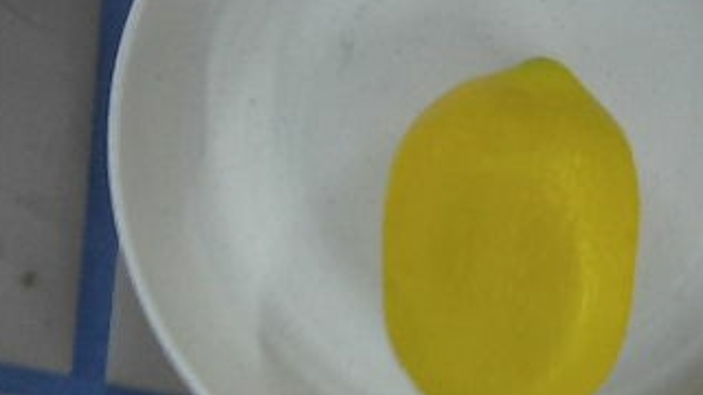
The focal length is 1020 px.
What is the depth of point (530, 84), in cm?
22.8
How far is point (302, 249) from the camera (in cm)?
27.8
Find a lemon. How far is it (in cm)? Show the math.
Pixel: (512, 178)
Endpoints: (385, 253), (635, 253)
Size in pixels = 635 − 385 = 250 px
Actual size ≈ 5.7 cm
Distance = focal length × actual size ÷ size in pixels = 1020 × 5.7 ÷ 250 = 23.3 cm
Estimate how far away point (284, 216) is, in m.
0.276
